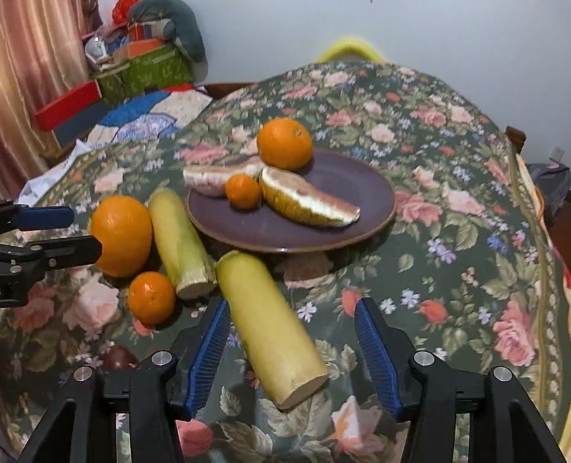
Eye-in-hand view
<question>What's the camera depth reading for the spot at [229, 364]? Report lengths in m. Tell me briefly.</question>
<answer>I'd say 0.158 m.</answer>
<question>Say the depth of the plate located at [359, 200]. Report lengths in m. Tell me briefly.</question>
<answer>Roughly 0.253 m from the viewpoint.</answer>
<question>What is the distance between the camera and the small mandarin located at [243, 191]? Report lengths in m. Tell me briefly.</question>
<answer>Roughly 0.241 m.</answer>
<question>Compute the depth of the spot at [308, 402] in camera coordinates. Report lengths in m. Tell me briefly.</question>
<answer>Maybe 0.138 m.</answer>
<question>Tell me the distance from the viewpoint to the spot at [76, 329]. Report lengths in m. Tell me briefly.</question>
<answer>Maybe 0.166 m.</answer>
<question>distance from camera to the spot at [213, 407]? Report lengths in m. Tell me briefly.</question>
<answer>The depth is 0.137 m.</answer>
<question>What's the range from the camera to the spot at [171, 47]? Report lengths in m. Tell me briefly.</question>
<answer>It's 1.287 m away.</answer>
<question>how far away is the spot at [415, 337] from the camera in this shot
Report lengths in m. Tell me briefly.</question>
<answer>0.164 m, roughly.</answer>
